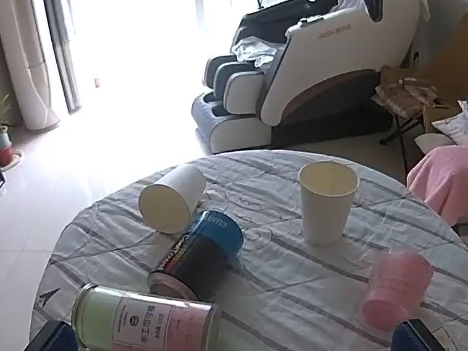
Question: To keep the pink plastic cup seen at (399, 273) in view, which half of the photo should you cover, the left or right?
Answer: left

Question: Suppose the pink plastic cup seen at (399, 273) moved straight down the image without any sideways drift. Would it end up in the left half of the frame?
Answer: no

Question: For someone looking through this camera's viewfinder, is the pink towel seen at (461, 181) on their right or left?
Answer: right

